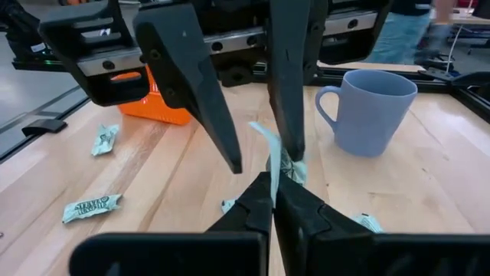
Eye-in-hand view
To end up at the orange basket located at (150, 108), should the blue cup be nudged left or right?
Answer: Left.
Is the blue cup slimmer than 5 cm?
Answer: No.
